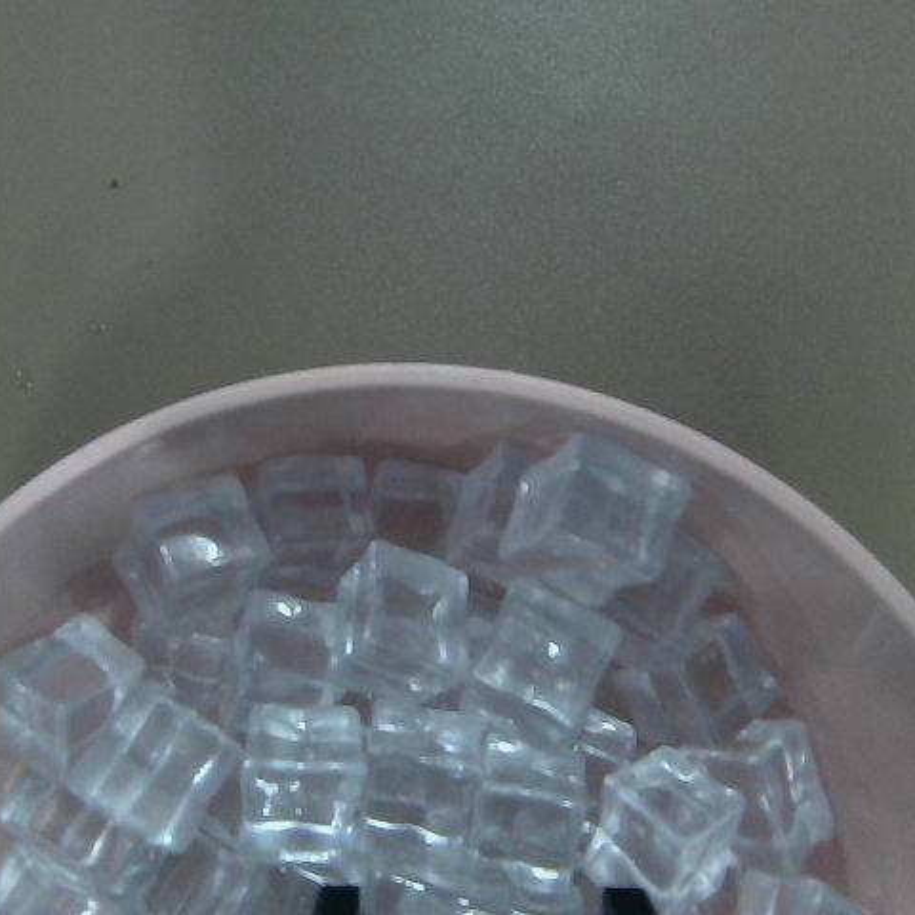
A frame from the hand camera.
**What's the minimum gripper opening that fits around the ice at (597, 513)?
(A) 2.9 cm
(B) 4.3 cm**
A

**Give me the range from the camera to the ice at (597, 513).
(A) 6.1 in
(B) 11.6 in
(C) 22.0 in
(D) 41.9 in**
A

